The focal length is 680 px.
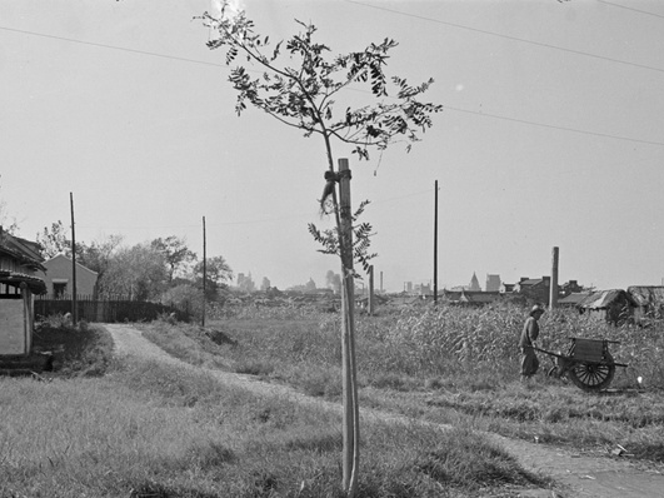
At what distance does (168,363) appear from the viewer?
1988 cm

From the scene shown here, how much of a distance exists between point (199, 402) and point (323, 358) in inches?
339

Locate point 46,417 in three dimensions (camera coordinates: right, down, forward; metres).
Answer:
(-4.30, 2.54, 10.40)

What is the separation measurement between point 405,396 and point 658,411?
461cm

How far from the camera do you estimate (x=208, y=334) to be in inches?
1416

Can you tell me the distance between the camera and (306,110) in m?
5.75

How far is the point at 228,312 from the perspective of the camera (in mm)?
65369

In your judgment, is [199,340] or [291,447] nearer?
[291,447]

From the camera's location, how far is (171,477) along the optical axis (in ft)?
20.5

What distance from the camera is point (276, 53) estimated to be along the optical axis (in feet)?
18.5

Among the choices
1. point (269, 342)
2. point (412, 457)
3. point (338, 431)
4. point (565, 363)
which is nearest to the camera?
point (412, 457)

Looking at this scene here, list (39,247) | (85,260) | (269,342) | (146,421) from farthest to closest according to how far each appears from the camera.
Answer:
(85,260)
(39,247)
(269,342)
(146,421)

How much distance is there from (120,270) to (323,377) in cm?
5396

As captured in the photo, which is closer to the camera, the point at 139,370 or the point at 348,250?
the point at 348,250

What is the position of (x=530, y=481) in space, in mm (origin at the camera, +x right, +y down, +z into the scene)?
(2010, 2346, 6884)

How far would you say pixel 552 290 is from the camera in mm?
26526

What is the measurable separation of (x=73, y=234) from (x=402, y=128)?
34.7 meters

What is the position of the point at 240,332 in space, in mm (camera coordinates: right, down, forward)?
(-5330, 4860, 40067)

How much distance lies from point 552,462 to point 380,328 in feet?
64.1

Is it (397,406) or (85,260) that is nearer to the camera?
(397,406)

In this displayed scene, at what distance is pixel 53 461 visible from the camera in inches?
268

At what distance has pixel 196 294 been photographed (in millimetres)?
58271

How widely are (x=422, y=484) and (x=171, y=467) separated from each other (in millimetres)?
2369
